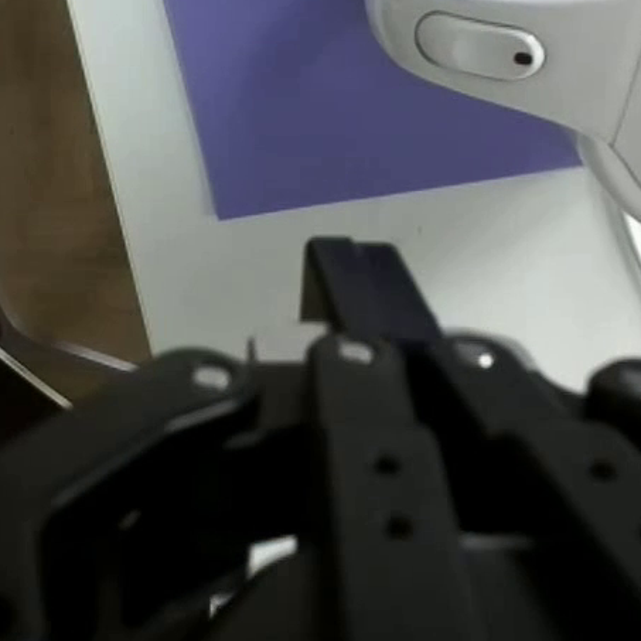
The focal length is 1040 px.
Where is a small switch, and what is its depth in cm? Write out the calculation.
Location: (476, 47)
Edges: (416, 36), (544, 61)
Span in pixels = sqrt((544 - 416)^2 + (61 - 36)^2) = 130 px
Real span: about 3.8 cm
Distance = focal length * real span / span in pixels = 1040 * 3.8 / 130 = 30.4 cm
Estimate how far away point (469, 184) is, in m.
0.523
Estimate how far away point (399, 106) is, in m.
0.503
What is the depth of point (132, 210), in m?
0.548
